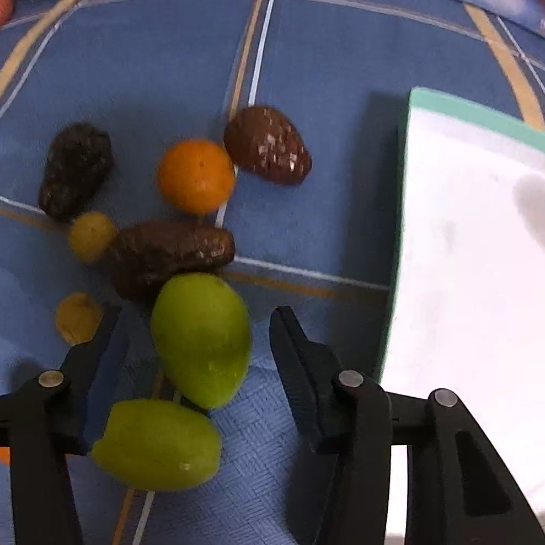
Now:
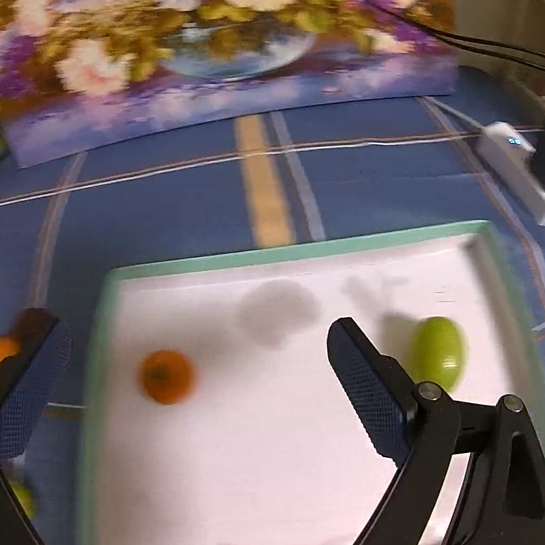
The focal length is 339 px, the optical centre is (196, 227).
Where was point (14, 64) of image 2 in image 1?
out of view
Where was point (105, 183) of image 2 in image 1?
[332, 2]
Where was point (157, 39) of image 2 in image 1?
out of view
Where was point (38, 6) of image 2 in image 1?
out of view
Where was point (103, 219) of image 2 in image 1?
[341, 35]
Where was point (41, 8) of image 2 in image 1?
out of view
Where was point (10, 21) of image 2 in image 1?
out of view
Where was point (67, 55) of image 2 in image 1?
out of view
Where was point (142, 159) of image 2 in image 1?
out of view
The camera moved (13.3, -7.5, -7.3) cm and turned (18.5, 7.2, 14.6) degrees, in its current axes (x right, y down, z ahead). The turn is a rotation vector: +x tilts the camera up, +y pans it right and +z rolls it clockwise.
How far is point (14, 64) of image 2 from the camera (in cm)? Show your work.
In image 1: out of view, so can't triangulate
Depth by eye ~ 32.3 cm
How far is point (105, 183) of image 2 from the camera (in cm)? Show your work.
In image 1: (332, 2)
Lens distortion: too large to triangulate
Depth by eye ~ 34.3 cm
